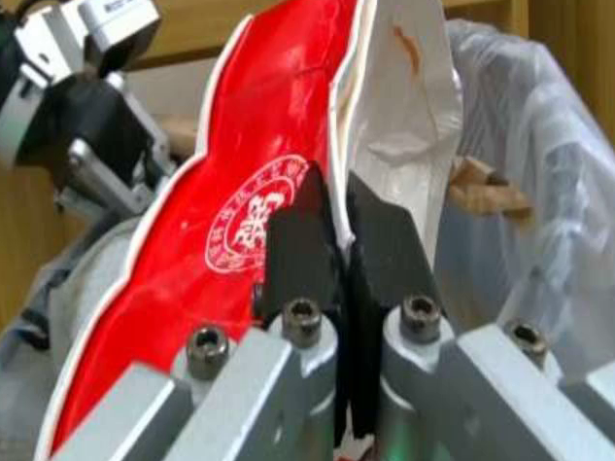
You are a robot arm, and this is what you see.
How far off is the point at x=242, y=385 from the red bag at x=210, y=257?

It's about 3.2 inches.

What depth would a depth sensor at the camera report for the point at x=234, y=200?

The camera is 6.3 inches from the point at x=234, y=200.

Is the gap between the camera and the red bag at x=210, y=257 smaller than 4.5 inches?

No.

